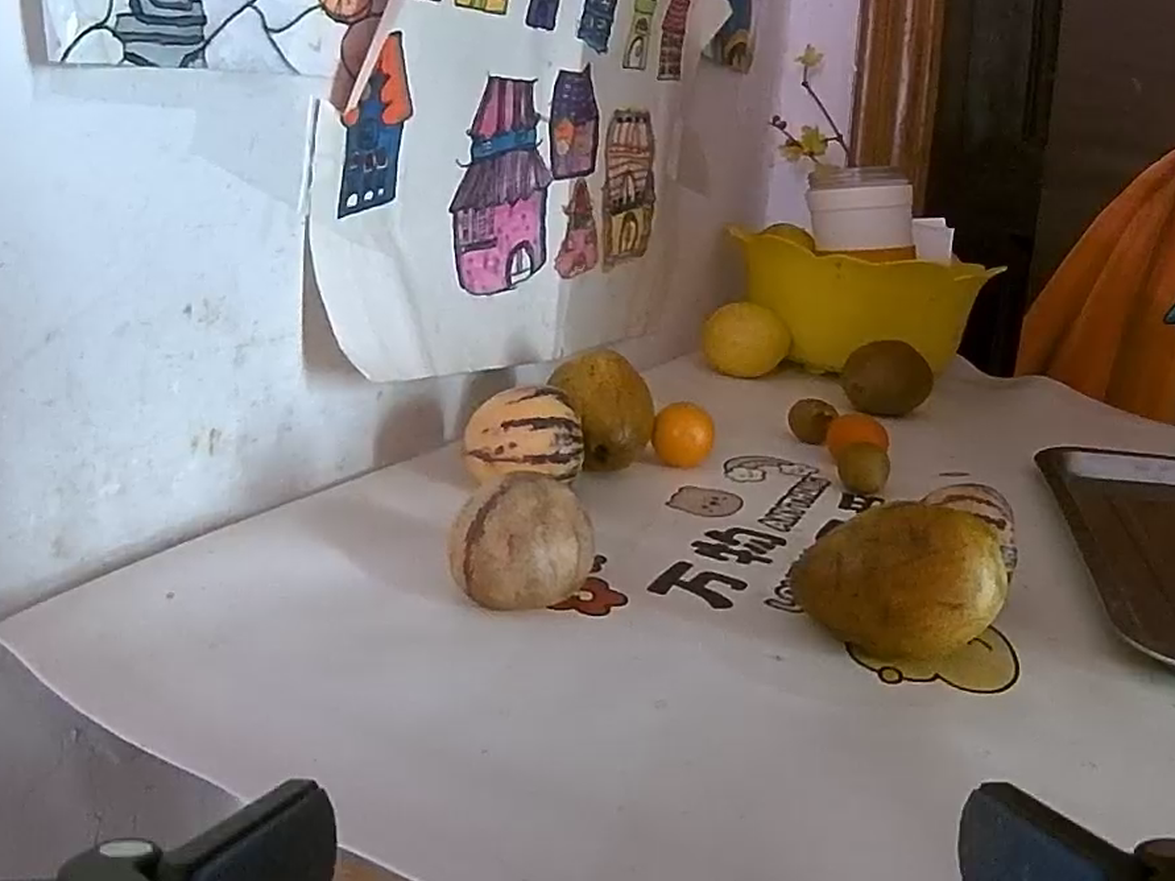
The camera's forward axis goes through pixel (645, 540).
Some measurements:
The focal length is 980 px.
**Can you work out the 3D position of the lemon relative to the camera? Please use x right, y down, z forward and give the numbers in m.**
(0.073, -0.153, 0.683)

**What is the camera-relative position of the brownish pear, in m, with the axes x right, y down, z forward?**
(0.078, 0.009, 0.297)

